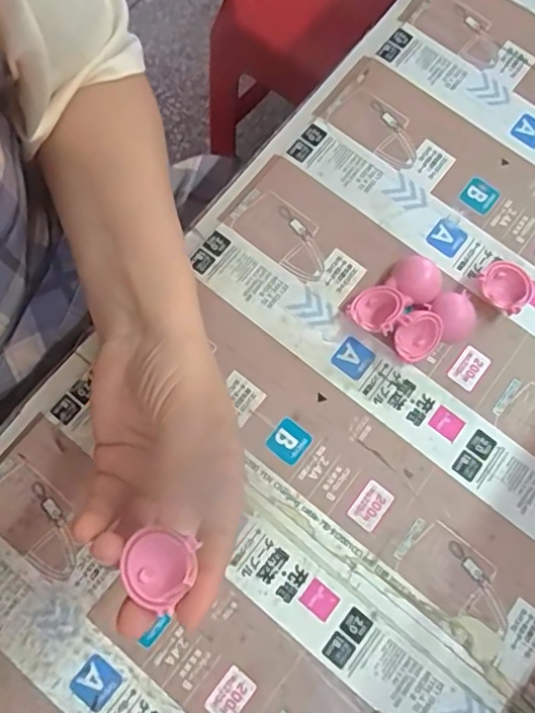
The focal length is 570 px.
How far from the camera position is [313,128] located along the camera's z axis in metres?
0.360

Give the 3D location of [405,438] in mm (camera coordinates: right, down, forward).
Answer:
(77, 45, 321)

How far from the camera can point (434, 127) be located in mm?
359

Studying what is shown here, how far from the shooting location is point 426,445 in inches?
12.58

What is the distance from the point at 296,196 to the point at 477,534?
8.65 inches

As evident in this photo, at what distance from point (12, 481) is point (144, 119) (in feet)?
0.715

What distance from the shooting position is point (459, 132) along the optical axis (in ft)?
1.174

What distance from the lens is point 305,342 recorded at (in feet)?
1.088

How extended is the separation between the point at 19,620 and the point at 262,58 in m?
0.665

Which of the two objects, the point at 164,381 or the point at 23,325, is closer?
the point at 164,381

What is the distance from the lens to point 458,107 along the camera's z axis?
1.193 feet

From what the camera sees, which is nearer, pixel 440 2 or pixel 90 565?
pixel 90 565

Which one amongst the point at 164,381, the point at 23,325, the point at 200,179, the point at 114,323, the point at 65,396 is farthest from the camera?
the point at 200,179

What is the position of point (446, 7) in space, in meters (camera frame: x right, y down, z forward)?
(0.123, -0.239, 0.379)

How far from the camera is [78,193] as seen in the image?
0.312m

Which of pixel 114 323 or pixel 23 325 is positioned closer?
pixel 114 323

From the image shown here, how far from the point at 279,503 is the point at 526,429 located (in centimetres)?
14.4

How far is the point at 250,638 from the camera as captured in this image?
0.981 feet

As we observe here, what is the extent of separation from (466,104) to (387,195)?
0.085 meters

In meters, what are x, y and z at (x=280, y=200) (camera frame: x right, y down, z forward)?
(0.008, -0.096, 0.349)

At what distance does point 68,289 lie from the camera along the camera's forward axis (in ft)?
1.287

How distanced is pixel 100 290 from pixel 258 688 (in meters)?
0.215

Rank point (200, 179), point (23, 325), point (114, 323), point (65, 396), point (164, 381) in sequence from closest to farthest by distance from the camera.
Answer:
1. point (164, 381)
2. point (114, 323)
3. point (65, 396)
4. point (23, 325)
5. point (200, 179)
